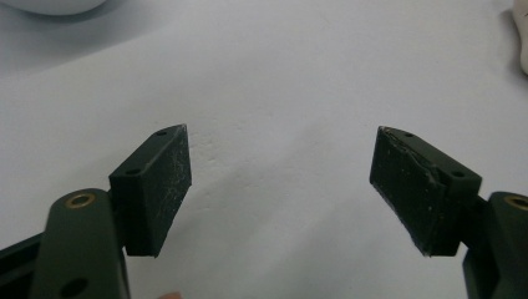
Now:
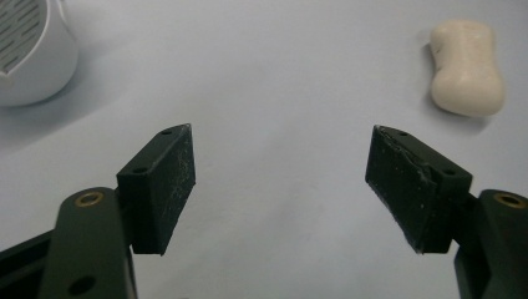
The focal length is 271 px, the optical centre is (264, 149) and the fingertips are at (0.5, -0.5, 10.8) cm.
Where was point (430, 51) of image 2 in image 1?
[511, 18]
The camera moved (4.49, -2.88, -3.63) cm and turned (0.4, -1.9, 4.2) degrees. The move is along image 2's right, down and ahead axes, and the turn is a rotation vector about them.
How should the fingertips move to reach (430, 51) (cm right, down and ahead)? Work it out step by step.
In image 1: (511, 18)
Lens distortion: small
With the camera's turn undone = (511, 18) rotated by (-0.4, 1.9, -4.2) degrees = (516, -2)
Parallax in x = 516 - 430 = 86 px
Pixels from centre = 516 - 264 = 252 px
Depth = (focal length · move right - pixels from centre · move ahead) / parallax = (271 · 4.49 - 252 · (-3.63)) / 86 = (1216.79 - (-914.76)) / 86 = 2131.55 / 86 = 24.8 cm
Right of the camera ≈ 15.3 cm
Down from the camera ≈ -9.1 cm
Offset = (right, down, depth) - fingertips = (15.3, -9.1, 24.8) - (0.5, -0.5, 10.8) = (14.8, -8.6, 14.0) cm
Is that point where the fingertips would close? no
